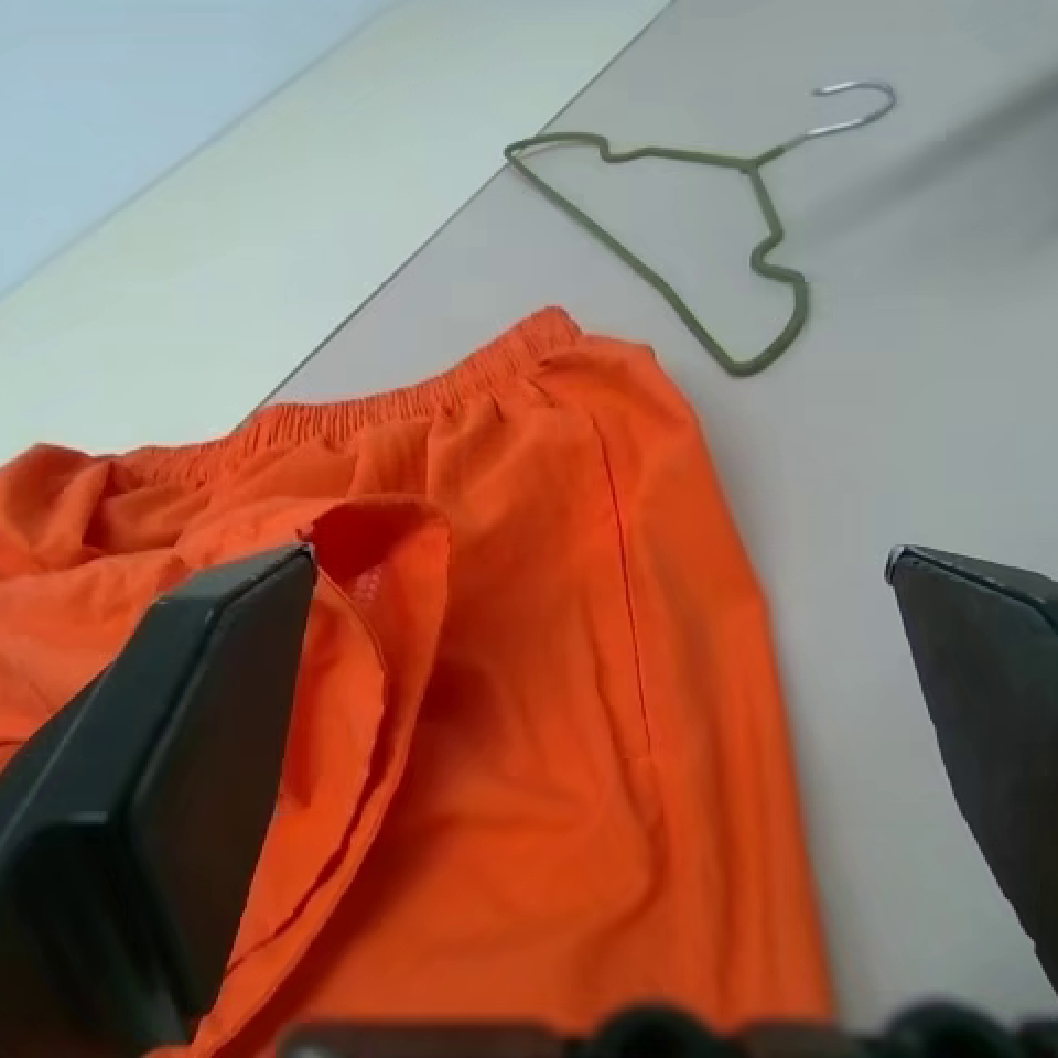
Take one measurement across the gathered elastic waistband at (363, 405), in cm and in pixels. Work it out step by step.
Actual size ≈ 17.5 cm
Edges: (155, 478), (580, 330)
Size in the image = sqrt((580 - 155)^2 + (478 - 330)^2) = 450 px
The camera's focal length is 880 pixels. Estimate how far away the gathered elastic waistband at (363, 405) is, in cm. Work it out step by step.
Depth = focal length * actual size / size in the image = 880 * 17.5 / 450 = 34.2 cm
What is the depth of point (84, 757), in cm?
6.3
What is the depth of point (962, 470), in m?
0.259
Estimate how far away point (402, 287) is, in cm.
42.1
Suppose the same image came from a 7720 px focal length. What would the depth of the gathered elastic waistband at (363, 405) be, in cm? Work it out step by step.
Depth = focal length * actual size / size in the image = 7720 * 17.5 / 450 = 300.2 cm
